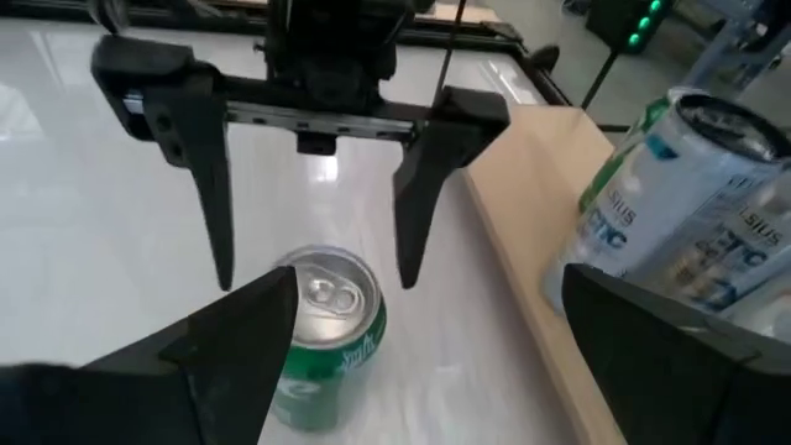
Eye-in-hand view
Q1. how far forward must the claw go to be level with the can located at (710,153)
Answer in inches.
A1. 3.5 in in the pointing direction.

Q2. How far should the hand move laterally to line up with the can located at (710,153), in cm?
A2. Approximately 13.8 cm right.

